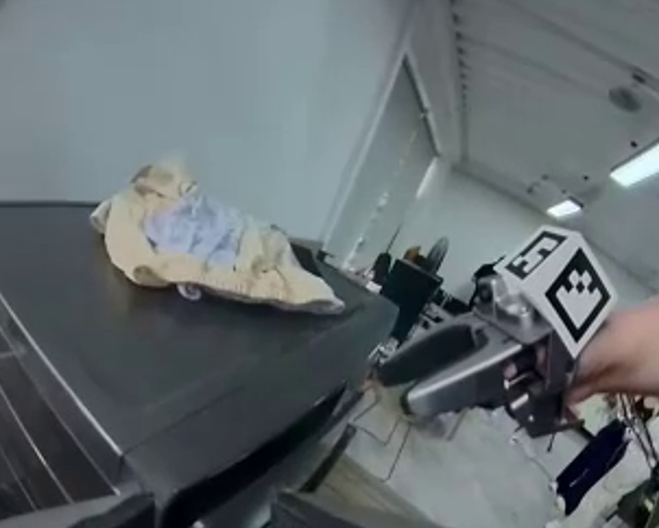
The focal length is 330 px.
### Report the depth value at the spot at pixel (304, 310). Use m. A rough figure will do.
around 0.39 meters

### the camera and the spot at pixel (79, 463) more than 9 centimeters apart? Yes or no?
yes

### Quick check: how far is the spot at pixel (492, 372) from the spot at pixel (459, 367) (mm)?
around 28 millimeters

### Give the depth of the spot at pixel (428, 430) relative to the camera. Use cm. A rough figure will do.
around 258 centimeters

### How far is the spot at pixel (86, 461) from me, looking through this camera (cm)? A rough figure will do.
around 12 centimeters

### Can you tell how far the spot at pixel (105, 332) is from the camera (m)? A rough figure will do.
around 0.18 meters

